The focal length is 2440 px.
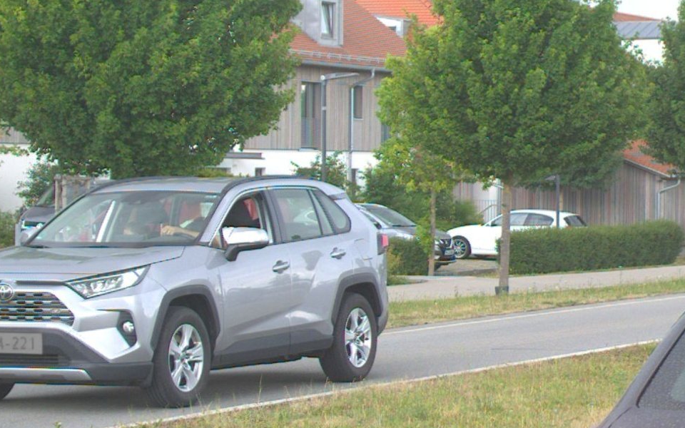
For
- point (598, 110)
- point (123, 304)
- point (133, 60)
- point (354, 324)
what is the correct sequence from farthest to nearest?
point (598, 110) > point (133, 60) > point (354, 324) > point (123, 304)

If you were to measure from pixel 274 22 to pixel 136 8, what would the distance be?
178 cm

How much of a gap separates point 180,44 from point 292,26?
2.09 m

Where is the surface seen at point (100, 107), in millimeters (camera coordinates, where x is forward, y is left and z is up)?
(30393, 2977, 1307)

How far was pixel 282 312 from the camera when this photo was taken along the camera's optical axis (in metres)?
18.2

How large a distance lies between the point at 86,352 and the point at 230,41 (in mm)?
13691

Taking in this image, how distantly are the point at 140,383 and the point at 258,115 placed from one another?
1434 cm

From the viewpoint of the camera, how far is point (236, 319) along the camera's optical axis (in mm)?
17669

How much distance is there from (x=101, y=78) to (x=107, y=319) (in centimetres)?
1405

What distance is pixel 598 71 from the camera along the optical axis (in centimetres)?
4092

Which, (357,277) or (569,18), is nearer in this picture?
(357,277)

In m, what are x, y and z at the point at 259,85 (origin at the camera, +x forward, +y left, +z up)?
(30.36, 1.03, 1.59)

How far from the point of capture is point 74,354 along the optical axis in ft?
54.8

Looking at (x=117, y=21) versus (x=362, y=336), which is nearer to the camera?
(x=362, y=336)

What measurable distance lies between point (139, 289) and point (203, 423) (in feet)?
7.39

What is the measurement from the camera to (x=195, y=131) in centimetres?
3019

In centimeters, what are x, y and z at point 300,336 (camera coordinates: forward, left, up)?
(1838, 32, -91)

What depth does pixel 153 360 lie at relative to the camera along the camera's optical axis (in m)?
16.8

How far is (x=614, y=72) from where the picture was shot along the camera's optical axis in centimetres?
4207

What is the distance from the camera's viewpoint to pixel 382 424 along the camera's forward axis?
14925 mm

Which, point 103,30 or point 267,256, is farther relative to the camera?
point 103,30

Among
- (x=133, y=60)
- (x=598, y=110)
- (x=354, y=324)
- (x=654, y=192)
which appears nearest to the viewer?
(x=354, y=324)

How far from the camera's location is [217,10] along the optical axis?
31516 mm
